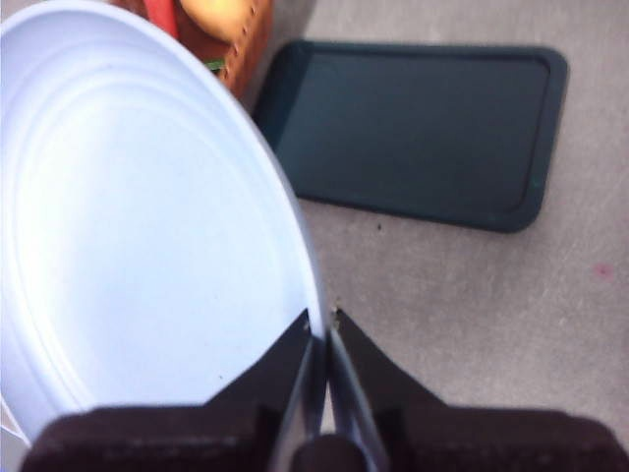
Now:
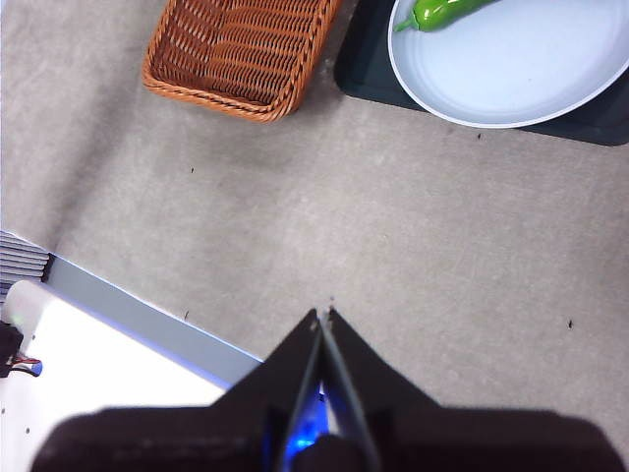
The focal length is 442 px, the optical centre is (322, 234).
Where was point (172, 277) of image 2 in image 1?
hidden
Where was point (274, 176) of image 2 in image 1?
hidden
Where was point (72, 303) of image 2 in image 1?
out of view
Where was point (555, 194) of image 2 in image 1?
[458, 284]
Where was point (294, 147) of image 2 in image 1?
hidden
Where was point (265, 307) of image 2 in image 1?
hidden
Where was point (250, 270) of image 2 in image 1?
hidden
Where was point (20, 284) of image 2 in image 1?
out of view
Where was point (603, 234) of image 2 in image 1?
[509, 326]
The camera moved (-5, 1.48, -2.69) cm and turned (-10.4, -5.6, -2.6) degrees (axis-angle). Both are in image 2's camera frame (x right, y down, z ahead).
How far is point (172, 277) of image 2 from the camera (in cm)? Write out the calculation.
Match in image 1: hidden, so can't triangulate
Depth by eye ≈ 47.6 cm
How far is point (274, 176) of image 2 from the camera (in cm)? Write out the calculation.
Match in image 1: hidden, so can't triangulate
Depth by eye ≈ 45.2 cm
